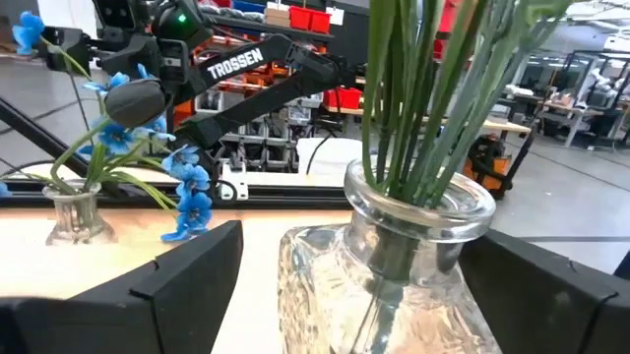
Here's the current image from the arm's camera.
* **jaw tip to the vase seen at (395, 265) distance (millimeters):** 21
